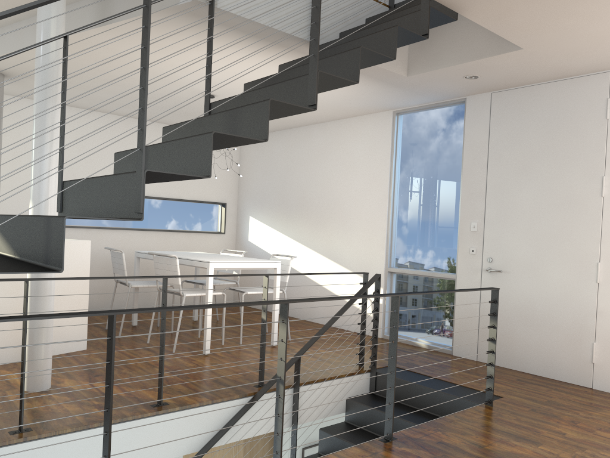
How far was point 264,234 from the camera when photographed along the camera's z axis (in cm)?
657

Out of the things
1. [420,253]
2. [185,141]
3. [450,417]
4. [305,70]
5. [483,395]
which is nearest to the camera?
[185,141]

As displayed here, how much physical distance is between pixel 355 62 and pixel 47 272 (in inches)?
61.9

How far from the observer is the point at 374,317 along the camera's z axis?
386 centimetres

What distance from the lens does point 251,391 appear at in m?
3.22

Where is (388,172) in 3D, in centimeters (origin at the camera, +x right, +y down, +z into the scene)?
(80, -68, 509)

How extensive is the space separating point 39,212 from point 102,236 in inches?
118

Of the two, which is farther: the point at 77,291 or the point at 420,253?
the point at 420,253

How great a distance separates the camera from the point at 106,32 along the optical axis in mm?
3377

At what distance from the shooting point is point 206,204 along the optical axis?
683cm

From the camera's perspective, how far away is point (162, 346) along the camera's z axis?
2879mm

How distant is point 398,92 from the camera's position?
4.46 meters

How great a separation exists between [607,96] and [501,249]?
1301 mm

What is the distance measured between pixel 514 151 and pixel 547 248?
0.80m

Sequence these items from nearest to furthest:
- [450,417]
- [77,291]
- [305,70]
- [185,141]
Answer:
[185,141]
[305,70]
[450,417]
[77,291]

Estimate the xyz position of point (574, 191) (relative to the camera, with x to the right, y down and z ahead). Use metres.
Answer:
(1.93, -0.37, 3.78)

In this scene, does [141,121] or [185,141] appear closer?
[141,121]

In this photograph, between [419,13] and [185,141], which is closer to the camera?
[185,141]

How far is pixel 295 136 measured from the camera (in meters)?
6.15

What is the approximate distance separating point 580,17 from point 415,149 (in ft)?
7.18

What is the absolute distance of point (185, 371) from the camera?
3.60 meters

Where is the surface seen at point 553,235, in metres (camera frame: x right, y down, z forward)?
(1.83, -0.05, 3.89)

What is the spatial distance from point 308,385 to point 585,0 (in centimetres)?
269
